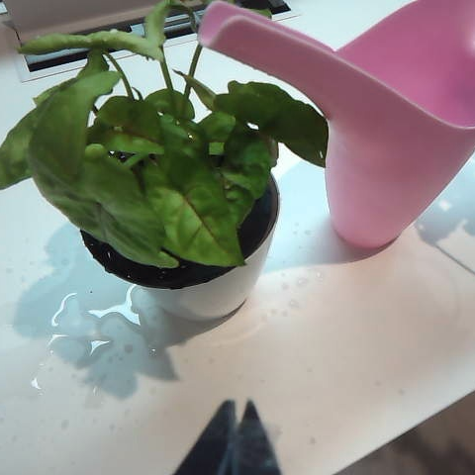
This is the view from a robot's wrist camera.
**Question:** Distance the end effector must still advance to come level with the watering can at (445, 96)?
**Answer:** About 0.324 m

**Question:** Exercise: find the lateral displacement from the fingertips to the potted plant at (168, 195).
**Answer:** Left by 0.048 m

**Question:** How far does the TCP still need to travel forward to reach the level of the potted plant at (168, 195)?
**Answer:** About 0.138 m

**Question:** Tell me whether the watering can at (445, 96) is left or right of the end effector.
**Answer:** Right

